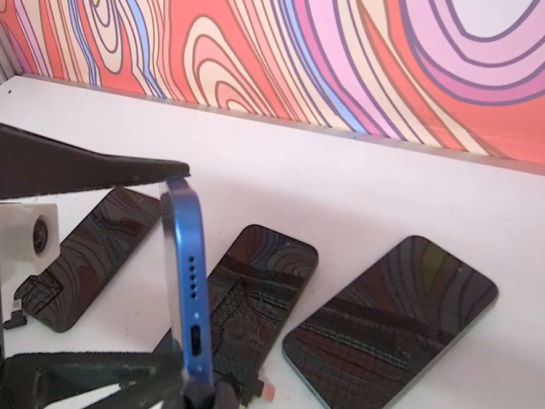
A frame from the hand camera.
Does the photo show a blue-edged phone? yes
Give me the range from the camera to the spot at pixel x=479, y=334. approx. 0.318 m
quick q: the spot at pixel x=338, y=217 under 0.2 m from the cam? no
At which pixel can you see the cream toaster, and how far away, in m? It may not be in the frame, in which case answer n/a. n/a
